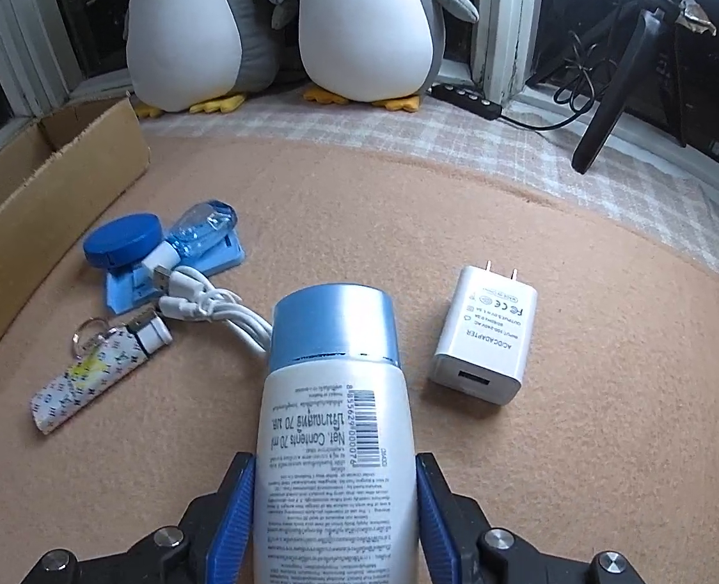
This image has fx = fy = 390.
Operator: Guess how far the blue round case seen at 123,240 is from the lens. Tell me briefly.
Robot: 18.9 centimeters or so.
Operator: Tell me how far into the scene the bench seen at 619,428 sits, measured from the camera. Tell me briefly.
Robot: The depth is 13.6 centimeters.
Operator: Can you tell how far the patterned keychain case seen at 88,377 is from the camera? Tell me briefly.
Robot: 14.3 centimeters or so.
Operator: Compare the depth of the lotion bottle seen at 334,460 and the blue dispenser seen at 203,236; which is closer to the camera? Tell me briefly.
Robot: The lotion bottle.
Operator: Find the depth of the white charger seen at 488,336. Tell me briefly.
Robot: It's about 13.9 centimeters away.
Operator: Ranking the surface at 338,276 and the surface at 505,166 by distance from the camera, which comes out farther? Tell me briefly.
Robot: The surface at 505,166 is the farther one.
